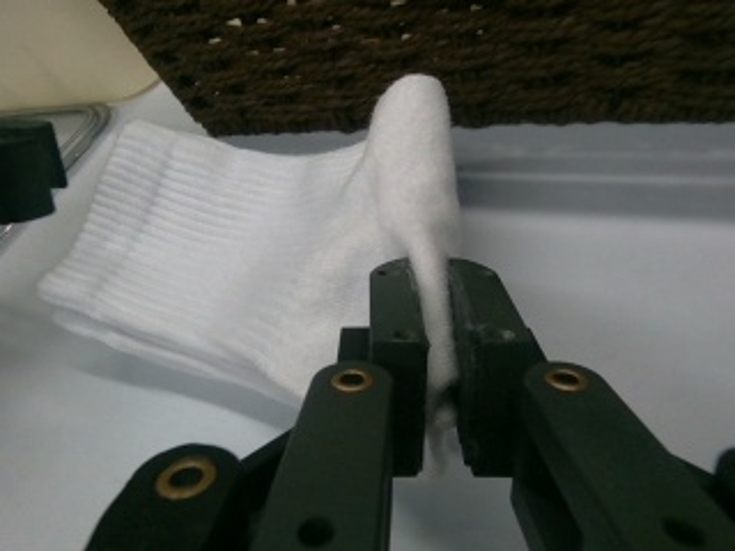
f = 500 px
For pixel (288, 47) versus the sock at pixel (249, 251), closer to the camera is the sock at pixel (249, 251).
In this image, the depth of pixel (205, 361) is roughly 5.5 inches.
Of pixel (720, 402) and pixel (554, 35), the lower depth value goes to pixel (720, 402).
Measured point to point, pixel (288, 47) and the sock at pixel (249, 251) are 3.6 inches apart.
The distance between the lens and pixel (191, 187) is 6.5 inches.
